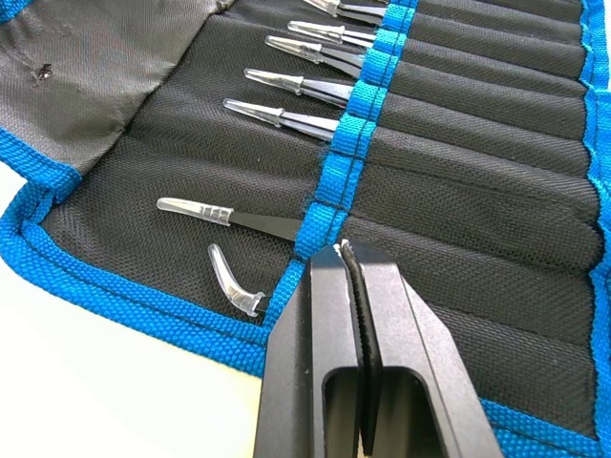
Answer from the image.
Prompt: The spot at [92, 146] and the spot at [175, 367]: which is further from the camera?
Options: the spot at [92, 146] | the spot at [175, 367]
Response: the spot at [92, 146]

Prompt: Identify the one closer to the camera: the spot at [342, 320] or the spot at [147, 155].
Options: the spot at [342, 320] | the spot at [147, 155]
Response: the spot at [342, 320]

Prompt: Depth estimate for the spot at [94, 242], please.
Options: 0.053 m | 0.116 m
Response: 0.116 m

